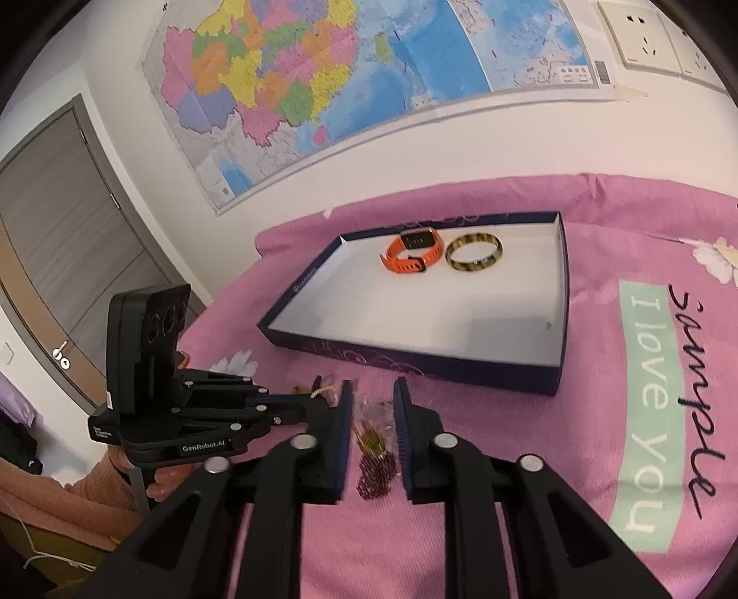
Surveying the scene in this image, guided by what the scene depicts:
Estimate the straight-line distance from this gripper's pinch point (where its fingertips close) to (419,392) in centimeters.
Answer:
7.5

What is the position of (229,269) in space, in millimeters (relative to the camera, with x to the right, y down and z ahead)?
(-541, -190, 983)

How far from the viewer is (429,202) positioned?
372 millimetres

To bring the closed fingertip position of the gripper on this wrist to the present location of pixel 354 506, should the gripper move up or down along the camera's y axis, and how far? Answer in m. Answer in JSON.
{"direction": "down", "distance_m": 0.081}

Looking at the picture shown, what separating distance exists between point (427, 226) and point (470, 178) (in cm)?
10.7

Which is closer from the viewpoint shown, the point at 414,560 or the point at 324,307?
the point at 414,560

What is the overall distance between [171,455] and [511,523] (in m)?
0.167

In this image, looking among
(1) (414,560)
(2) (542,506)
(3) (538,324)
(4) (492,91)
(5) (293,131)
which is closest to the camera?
(2) (542,506)

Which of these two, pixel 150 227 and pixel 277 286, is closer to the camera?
pixel 277 286

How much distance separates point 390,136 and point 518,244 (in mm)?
238

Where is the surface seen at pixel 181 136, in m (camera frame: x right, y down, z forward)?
(-0.530, -0.514, 0.536)

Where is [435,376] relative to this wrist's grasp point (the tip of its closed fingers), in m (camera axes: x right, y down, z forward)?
(0.045, 0.004, 0.063)

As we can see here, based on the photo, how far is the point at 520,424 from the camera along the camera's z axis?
144mm

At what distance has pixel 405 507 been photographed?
13.7 centimetres

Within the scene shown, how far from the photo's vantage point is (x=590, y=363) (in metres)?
0.145

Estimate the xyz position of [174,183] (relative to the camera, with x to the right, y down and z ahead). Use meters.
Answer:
(-0.696, -0.482, 0.741)

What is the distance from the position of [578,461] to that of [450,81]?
1.277 feet

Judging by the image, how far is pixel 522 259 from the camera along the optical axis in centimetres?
24.1

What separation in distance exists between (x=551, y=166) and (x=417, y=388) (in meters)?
0.309

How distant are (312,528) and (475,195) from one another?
392mm

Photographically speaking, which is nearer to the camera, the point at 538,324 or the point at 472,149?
the point at 538,324

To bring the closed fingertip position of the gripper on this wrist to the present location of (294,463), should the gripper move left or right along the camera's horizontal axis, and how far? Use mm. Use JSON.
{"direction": "left", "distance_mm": 23}

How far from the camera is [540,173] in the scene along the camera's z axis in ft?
0.894

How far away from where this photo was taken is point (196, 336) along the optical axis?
462mm

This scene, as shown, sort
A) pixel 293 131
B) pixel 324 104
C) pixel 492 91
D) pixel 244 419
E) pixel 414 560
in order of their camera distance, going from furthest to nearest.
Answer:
1. pixel 293 131
2. pixel 324 104
3. pixel 492 91
4. pixel 244 419
5. pixel 414 560

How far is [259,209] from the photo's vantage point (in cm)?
62.0

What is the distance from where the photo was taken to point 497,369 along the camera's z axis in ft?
0.498
